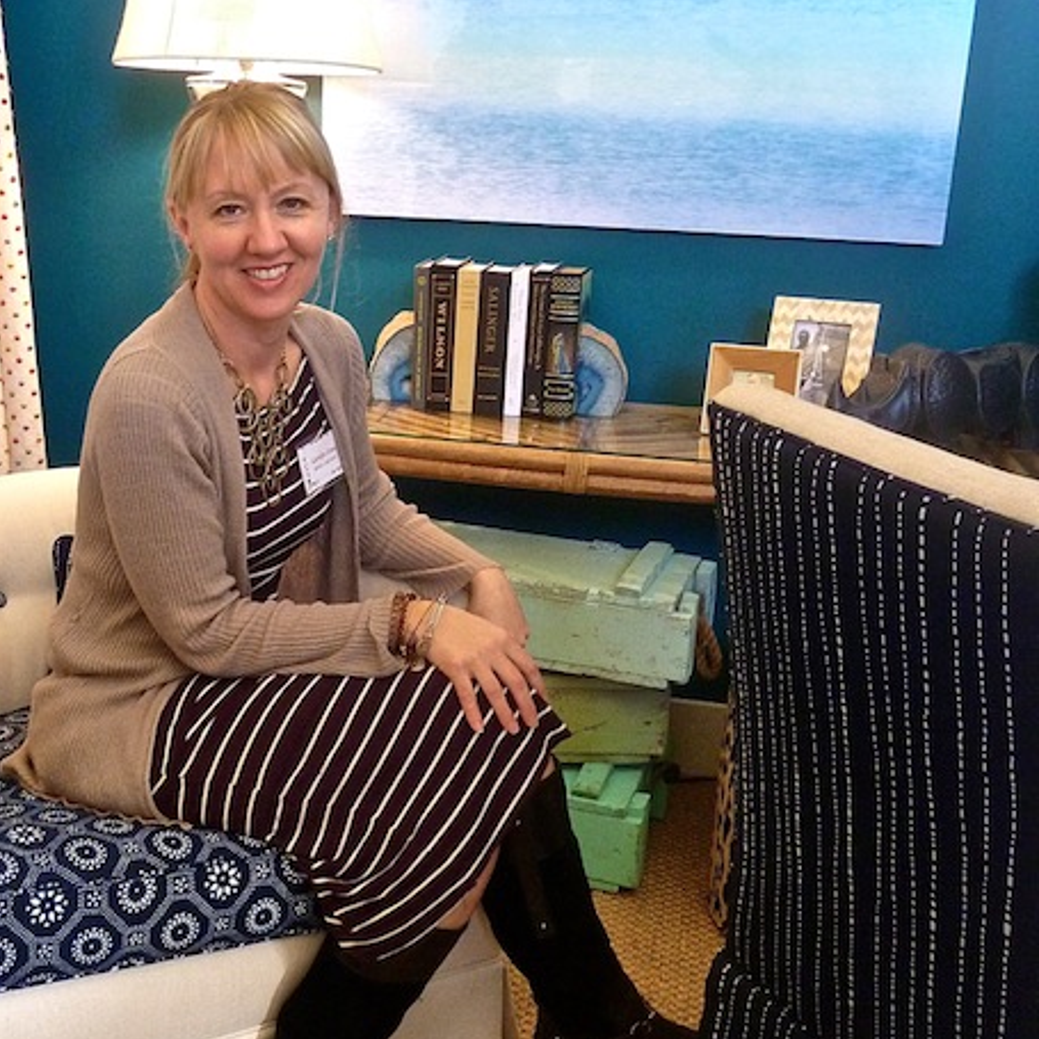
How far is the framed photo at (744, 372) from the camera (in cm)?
214.5
